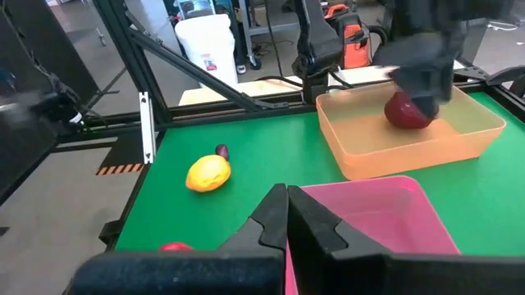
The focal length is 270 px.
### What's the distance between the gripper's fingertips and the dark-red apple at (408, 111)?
I'd put it at 44.2 cm.

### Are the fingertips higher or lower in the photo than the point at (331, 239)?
The fingertips are higher in the photo.

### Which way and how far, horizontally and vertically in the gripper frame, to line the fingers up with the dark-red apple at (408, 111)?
You'd move 24.4 cm to the right and 4.5 cm down.

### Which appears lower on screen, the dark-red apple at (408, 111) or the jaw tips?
The jaw tips are lower in the frame.

